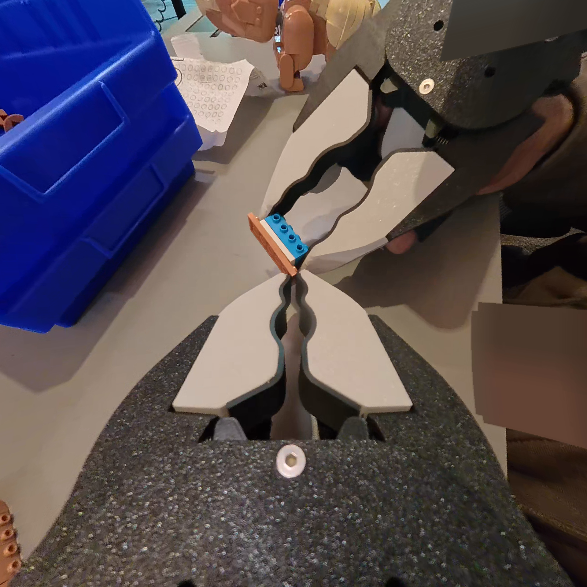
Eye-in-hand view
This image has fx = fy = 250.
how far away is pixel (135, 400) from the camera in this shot It's about 65 mm away.
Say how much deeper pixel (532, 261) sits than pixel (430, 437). About 191 mm.
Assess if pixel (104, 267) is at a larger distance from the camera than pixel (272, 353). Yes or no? yes
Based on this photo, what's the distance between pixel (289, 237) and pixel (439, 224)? They're about 81 mm apart.
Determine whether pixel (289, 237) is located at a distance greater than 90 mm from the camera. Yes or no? yes
